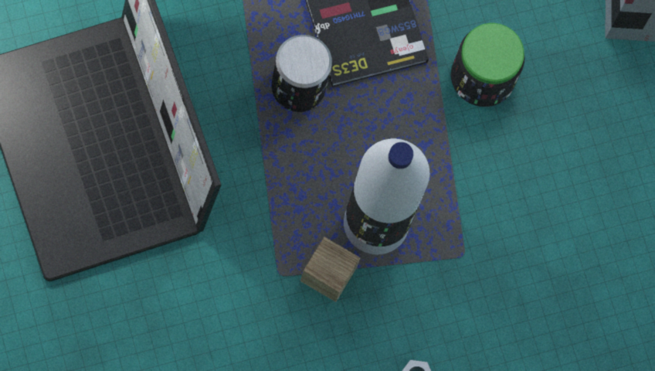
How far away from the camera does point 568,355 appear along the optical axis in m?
3.255

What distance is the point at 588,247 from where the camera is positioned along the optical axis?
3.300 meters

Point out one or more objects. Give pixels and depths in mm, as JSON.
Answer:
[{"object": "block", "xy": [330, 269], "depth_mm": 3204}, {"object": "laptop", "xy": [103, 143], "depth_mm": 3274}]

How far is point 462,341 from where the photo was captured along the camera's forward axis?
324.9cm

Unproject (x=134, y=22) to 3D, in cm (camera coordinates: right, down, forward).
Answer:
(-25.7, -21.7, 325.7)

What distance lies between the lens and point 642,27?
334.2cm

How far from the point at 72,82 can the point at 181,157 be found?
0.203m

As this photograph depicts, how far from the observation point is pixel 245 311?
323.7cm

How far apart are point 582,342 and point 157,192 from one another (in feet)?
1.969

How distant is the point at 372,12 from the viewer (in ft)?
11.007

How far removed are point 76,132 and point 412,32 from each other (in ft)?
1.566

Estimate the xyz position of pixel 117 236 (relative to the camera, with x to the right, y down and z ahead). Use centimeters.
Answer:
(-27.8, 6.7, 323.9)

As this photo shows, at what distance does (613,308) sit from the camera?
3.279m

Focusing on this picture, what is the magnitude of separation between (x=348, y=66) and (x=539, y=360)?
18.66 inches

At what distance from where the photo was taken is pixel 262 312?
10.625 feet
